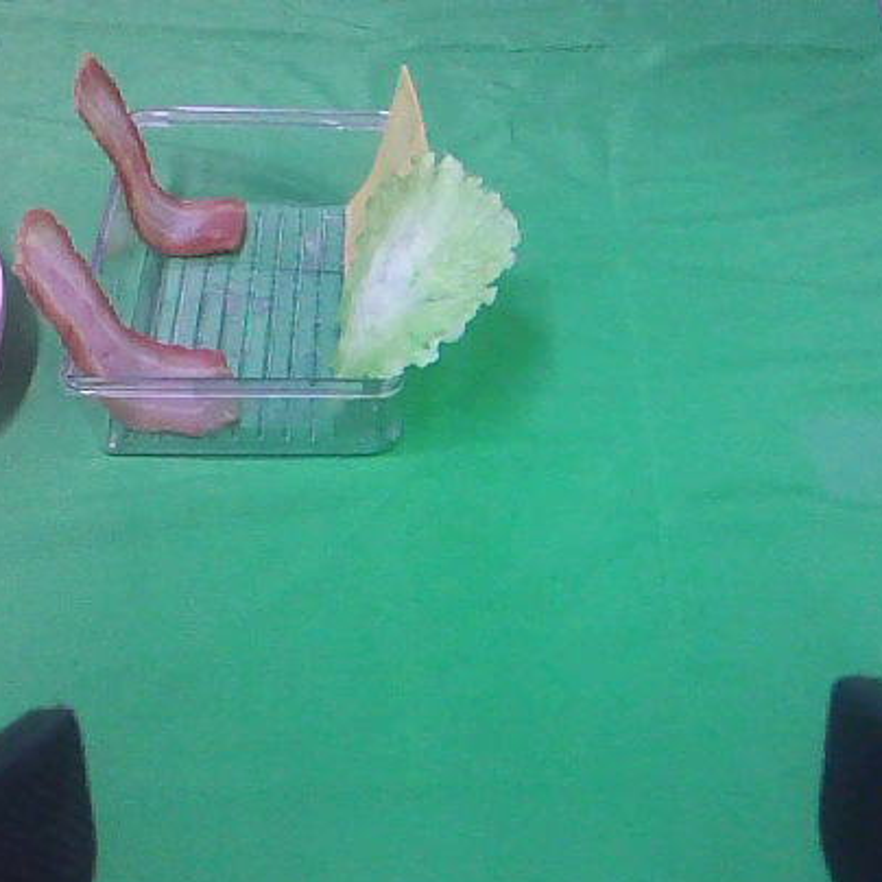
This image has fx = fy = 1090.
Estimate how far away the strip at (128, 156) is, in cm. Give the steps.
Real size ≈ 9.1 cm
Edge pixels: (74, 104), (224, 250)
Size in pixels = √((224 − 74)² + (250 − 104)²) = 209 px
Depth = focal length × real size ÷ size in pixels = 1090 × 9.1 ÷ 209 = 47.5 cm
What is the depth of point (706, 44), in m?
0.674
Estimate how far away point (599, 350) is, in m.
0.503
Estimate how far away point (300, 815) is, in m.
0.359
